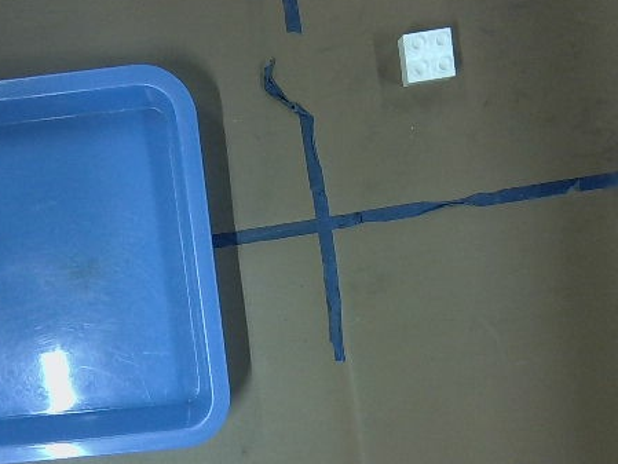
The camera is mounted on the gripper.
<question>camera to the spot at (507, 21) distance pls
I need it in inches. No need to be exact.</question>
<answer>Approximately 18 in.</answer>
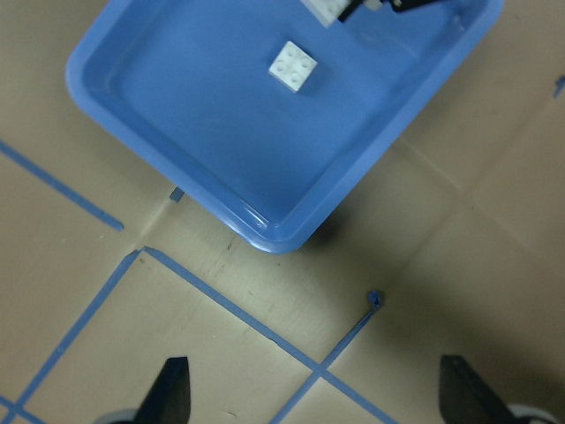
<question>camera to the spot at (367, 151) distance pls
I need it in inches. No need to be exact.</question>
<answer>Approximately 14 in.</answer>
